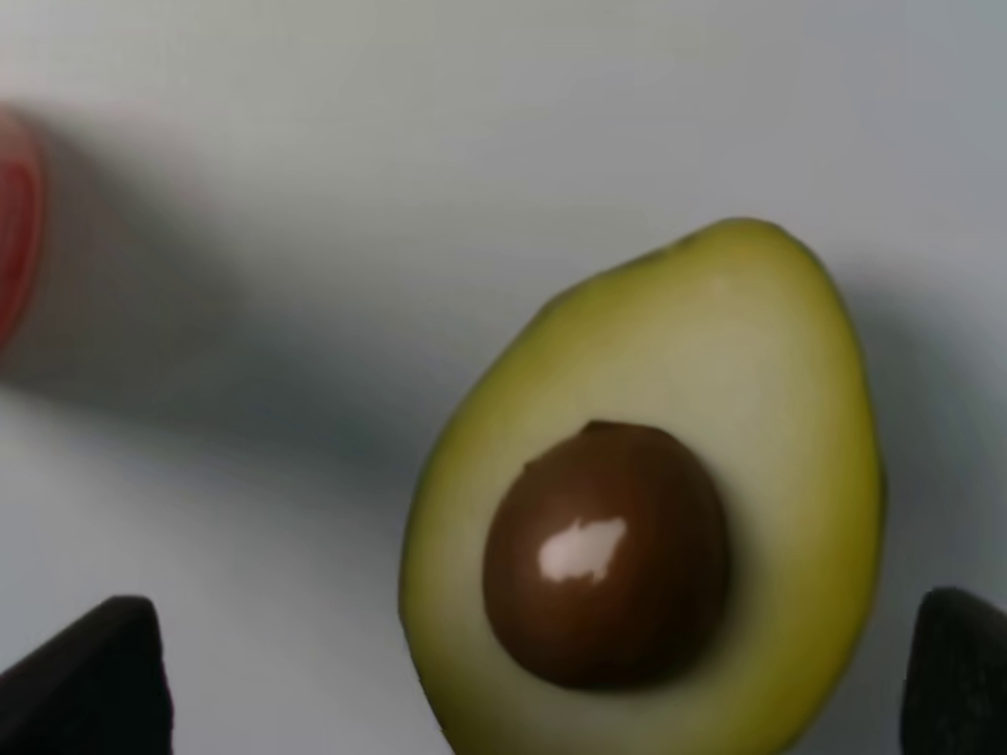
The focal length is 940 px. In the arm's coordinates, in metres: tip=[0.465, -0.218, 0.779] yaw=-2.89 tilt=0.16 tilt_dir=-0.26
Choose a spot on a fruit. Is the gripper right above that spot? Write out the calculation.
Fruit: at (641, 554)
Spot straight below the gripper: (545, 576)
Error right in the picture ≈ 0.012 m
Error up in the picture ≈ 0.004 m
Picture right, in the arm's axes = (cos(yaw), sin(yaw)) = (cos(-2.89), sin(-2.89)) = (-0.969, -0.249)
Picture up, in the arm's axes = (-sin(yaw), cos(yaw)) = (0.249, -0.969)
Move = error right × picture right + error up × picture up = 0.012 × (-0.969, -0.249) + 0.004 × (0.249, -0.969) = (-0.011, -0.007) m
Goal = tip + move = (0.465, -0.218) + (-0.011, -0.007) = (0.454, -0.225) m
Length of the move = √((-0.011)² + (-0.007)²) = 0.013 m
Lined up (within 0.02 m)? 0.013 < 0.02, so yes
